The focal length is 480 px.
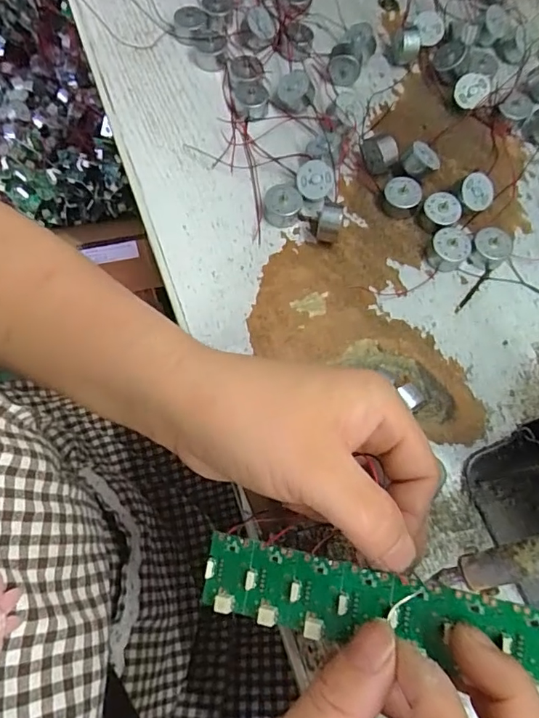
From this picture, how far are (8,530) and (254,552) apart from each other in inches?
3.97

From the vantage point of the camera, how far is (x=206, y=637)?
1.318 feet

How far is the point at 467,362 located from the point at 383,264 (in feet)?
0.257

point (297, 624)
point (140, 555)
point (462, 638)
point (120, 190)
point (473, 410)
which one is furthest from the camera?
point (120, 190)

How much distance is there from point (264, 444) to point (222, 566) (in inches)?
2.94

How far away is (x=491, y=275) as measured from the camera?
0.989 feet

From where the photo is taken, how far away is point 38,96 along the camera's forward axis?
0.580m

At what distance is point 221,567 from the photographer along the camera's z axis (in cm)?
20.9

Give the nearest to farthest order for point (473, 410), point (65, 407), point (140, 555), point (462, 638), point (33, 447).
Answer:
point (462, 638), point (33, 447), point (473, 410), point (140, 555), point (65, 407)

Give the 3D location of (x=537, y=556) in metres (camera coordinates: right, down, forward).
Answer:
(0.084, 0.062, 0.152)

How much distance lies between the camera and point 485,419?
0.891 feet

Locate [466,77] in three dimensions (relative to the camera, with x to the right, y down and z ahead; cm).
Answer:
(13.6, -19.4, 33.1)

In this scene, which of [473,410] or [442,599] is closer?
[442,599]

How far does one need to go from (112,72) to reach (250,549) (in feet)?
1.119

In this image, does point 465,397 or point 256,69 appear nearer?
point 465,397

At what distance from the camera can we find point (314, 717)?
0.517 ft

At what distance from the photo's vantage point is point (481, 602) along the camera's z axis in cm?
17.9

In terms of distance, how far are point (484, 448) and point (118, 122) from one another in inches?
12.52

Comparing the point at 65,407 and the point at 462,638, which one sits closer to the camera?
the point at 462,638

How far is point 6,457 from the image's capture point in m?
0.200

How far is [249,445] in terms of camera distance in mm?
170

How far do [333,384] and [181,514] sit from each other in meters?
0.306

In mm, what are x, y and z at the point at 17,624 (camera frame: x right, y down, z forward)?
(-97, 102, 185)
